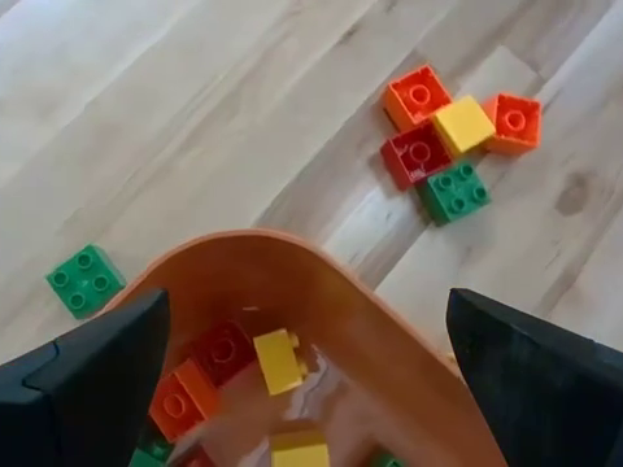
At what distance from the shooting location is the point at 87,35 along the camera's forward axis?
0.273m

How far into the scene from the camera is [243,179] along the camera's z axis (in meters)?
0.274

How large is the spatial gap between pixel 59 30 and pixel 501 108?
0.303 m

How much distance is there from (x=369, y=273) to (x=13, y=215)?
0.752 ft

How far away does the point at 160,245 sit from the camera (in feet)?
0.850

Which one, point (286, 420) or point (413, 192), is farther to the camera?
point (413, 192)

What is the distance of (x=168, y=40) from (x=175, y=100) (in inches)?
1.75

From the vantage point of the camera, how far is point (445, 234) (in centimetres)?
28.9

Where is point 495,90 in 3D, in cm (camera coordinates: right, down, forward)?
(13.0, -10.3, 31.3)

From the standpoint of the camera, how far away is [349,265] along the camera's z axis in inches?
10.87

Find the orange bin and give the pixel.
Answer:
(375, 326)

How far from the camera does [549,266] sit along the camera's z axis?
0.973 ft

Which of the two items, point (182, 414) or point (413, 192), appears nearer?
point (182, 414)

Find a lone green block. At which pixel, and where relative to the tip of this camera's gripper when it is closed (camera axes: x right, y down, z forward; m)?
(86, 278), offset (-0.130, 0.006, 0.121)

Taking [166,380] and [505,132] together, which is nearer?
[166,380]

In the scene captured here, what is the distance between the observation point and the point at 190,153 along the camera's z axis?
271 mm

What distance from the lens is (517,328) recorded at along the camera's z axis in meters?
0.085

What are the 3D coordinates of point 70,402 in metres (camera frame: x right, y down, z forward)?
(-0.036, 0.026, 0.060)

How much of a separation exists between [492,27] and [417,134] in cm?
12.0
